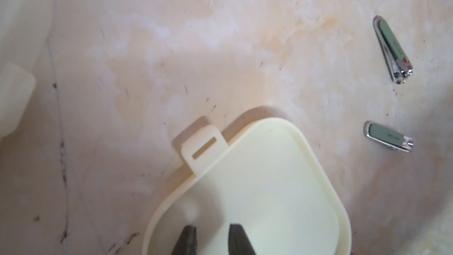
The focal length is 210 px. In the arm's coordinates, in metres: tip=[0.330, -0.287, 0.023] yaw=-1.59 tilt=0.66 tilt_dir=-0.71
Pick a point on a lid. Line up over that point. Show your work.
Lid: pixel (258, 192)
Where the gripper would land: (205, 230)
Error right in the image ≈ 0.031 m
Error up in the image ≈ 0.014 m
Image right, in the arm's axes = (cos(yaw), sin(yaw)) = (cos(-1.59), sin(-1.59)) = (-0.019, -1.000)
Image up, in the arm's axes = (-sin(yaw), cos(yaw)) = (1.000, -0.019)
Move = error right * image right + error up * image up = 0.031 * (-0.019, -1.000) + 0.014 * (1.000, -0.019) = (0.013, -0.031) m
New position = tip + move = (0.330, -0.287) + (0.013, -0.031) = (0.343, -0.318) m
Distance to move = sqrt(0.013^2 + (-0.031)^2) = 0.034 m
Lined up before moving (within 0.02 m)? 0.034 >= 0.02, so no
